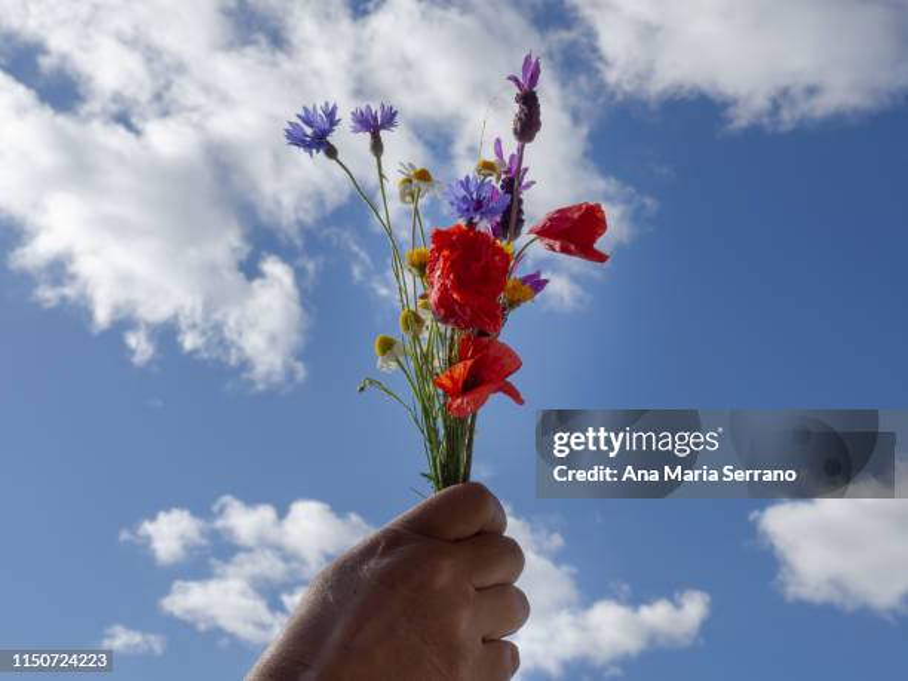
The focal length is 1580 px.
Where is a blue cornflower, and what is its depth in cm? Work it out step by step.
Position in the image: (475, 199)
Opposite edges: (445, 193), (506, 205)
Size in the image = sqrt((506 - 445)^2 + (205 - 193)^2) = 62 px
Actual size: about 2.5 cm
Distance = focal length * actual size / size in the image = 1580 * 2.5 / 62 = 63.7 cm
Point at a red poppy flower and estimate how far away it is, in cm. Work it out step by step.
Position in the image: (466, 278)
Opposite edges: (457, 224), (476, 328)
Size in the image = sqrt((476 - 457)^2 + (328 - 224)^2) = 106 px
Actual size: about 4.0 cm
Distance = focal length * actual size / size in the image = 1580 * 4.0 / 106 = 59.6 cm
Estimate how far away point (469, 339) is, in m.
0.613
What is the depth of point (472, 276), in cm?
59.5
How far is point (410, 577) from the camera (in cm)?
58.9
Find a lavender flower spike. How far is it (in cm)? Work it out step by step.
Position in the image: (527, 101)
Opposite edges: (518, 163), (528, 52)
Size in the image = sqrt((528 - 518)^2 + (163 - 52)^2) = 111 px
Actual size: about 4.6 cm
Distance = focal length * actual size / size in the image = 1580 * 4.6 / 111 = 65.5 cm
